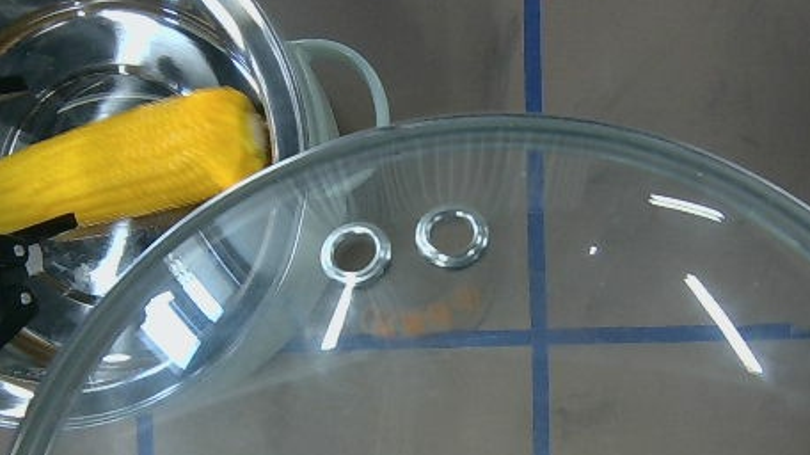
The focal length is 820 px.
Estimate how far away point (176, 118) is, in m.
0.395
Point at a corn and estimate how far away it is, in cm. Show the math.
Pixel: (166, 155)
Endpoints: (101, 120), (127, 215)
Size in pixels = √((127 - 101)² + (215 - 120)²) = 98 px
Physical size ≈ 4.7 cm
Depth = focal length · physical size / size in pixels = 820 · 4.7 / 98 = 39.3 cm
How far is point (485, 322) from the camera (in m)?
0.490
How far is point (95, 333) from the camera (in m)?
0.215
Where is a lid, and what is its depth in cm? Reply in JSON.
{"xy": [579, 308], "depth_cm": 48.9}
